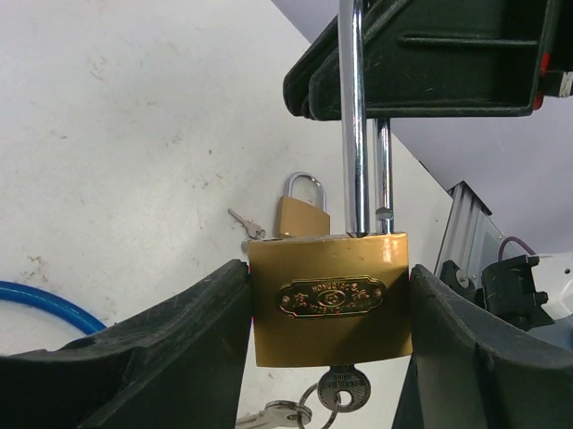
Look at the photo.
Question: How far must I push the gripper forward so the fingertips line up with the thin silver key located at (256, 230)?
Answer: ~18.1 cm

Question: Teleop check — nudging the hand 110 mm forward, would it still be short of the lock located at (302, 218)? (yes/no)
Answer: yes

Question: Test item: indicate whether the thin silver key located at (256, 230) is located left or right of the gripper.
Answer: left

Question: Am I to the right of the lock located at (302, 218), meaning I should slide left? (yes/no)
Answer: yes

